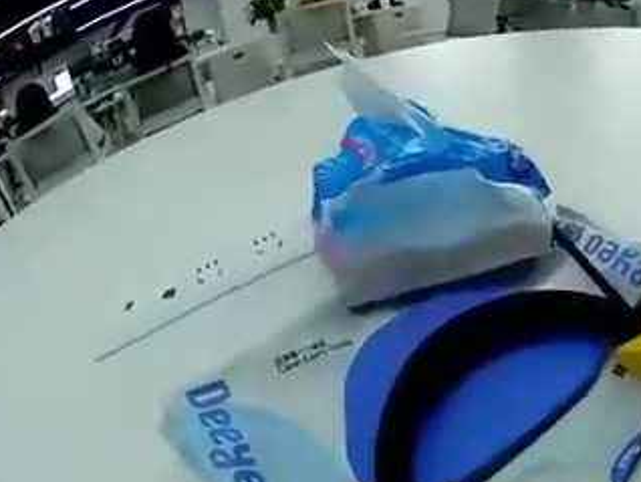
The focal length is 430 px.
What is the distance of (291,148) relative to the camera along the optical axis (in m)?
0.452

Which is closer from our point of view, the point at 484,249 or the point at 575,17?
the point at 484,249

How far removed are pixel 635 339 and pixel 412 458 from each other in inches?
3.73

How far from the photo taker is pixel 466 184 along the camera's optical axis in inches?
6.93

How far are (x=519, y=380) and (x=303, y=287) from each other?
13.5 centimetres

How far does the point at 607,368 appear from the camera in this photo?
13.1cm

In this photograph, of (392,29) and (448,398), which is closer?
(448,398)

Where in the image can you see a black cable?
[458,339]

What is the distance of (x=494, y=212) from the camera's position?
0.179m

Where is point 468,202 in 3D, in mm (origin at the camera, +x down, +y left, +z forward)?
(-18, -64, 177)

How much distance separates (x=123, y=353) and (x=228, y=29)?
224.38 inches

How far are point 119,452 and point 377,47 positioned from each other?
3389 mm

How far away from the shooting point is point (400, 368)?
0.149 metres

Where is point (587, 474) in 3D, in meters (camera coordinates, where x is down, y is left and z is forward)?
(0.076, -0.085, 0.104)

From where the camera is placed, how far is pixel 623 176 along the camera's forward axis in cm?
25.6

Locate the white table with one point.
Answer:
(45,390)

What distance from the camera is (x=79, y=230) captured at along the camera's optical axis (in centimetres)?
46.2

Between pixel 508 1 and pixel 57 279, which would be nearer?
pixel 57 279

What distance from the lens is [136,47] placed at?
2.267 m
